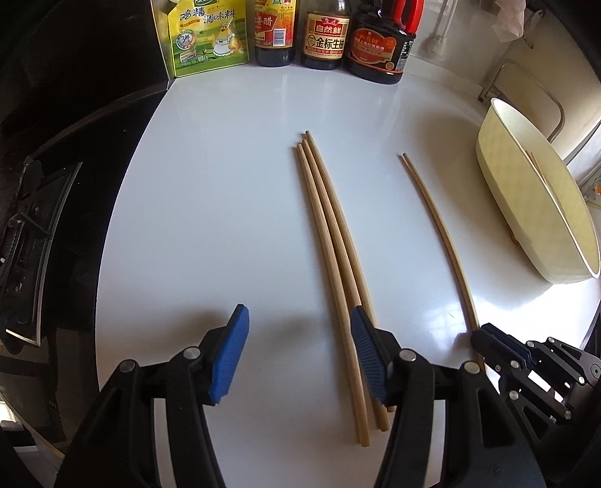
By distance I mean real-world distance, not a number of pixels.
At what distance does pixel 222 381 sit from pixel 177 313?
0.081 meters

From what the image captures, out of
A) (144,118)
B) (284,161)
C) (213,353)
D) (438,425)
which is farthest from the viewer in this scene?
(144,118)

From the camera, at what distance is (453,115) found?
0.270 m

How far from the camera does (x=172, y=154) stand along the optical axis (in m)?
0.186

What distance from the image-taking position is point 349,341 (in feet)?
0.433

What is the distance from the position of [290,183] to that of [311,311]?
100 mm

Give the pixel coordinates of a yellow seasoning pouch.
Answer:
(206, 38)

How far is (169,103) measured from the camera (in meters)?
0.226

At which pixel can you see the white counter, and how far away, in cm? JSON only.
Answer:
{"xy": [210, 210], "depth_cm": 16.4}

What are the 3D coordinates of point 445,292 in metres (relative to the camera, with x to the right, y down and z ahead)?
(0.113, 0.032, 0.151)

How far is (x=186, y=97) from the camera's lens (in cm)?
23.0

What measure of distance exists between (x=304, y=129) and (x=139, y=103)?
27.4cm

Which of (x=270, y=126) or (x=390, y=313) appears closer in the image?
(x=390, y=313)

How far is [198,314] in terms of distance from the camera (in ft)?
0.440

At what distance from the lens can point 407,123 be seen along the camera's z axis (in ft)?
0.763

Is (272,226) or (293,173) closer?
(272,226)

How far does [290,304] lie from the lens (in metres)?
0.142

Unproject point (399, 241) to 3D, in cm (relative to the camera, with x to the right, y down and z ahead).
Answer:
(7.6, -0.7, 16.5)

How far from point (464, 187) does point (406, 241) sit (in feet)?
0.398

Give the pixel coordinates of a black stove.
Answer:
(33, 233)
